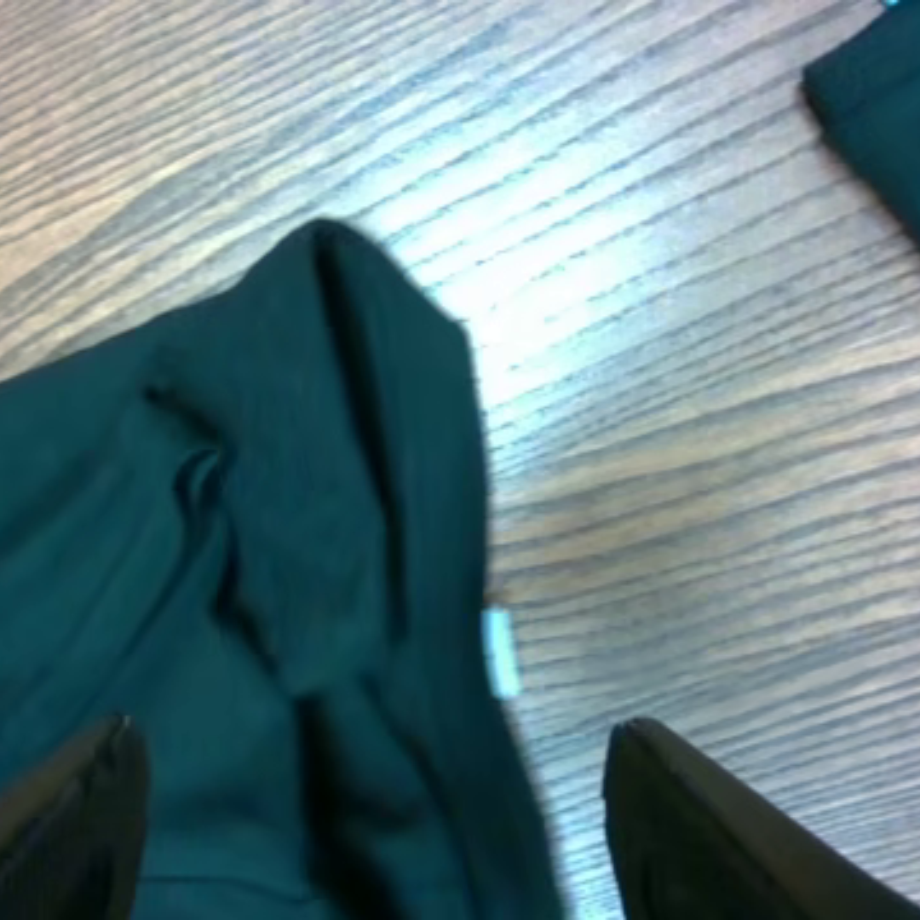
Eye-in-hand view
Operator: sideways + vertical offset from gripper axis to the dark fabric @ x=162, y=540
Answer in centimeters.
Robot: left by 6.4 cm; down by 5.4 cm
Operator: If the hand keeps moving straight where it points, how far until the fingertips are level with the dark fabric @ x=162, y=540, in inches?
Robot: 5.6 in
